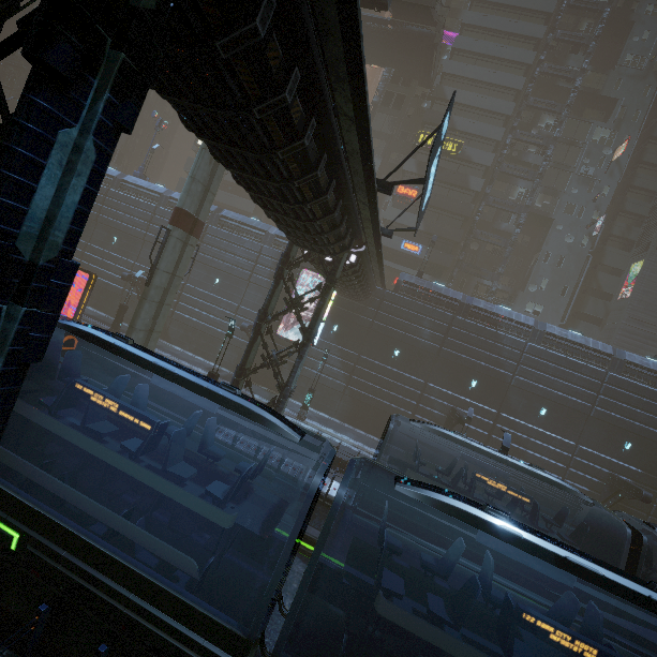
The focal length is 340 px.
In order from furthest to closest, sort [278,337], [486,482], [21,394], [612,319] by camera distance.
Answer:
[612,319]
[278,337]
[486,482]
[21,394]

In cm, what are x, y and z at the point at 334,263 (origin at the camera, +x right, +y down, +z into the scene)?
(33, -315, 1657)

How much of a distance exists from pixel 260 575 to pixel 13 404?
6.28m

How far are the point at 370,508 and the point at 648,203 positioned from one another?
49197 millimetres

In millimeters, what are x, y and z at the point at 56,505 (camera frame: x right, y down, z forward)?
(-5429, 3532, 6840)

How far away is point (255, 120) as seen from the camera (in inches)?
263

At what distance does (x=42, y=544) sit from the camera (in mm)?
6123

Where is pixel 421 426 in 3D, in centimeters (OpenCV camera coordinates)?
(343, 357, 1250)

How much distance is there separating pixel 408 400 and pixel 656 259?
31234mm

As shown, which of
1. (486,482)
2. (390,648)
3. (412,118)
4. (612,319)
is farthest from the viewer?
(412,118)

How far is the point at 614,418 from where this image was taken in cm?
2560

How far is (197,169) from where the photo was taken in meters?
19.2

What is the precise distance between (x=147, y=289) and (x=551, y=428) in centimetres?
3012

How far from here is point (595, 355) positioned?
26.7 m

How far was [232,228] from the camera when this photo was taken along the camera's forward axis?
109 feet

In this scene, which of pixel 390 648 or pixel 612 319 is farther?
pixel 612 319

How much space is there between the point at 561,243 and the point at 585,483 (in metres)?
25.9

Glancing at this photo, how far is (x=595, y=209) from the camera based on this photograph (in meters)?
38.4

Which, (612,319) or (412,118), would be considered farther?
(412,118)

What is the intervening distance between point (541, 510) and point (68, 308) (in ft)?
141

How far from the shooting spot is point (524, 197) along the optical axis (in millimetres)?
39949

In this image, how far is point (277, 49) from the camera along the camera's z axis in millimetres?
5642

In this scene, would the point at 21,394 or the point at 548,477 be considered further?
the point at 548,477
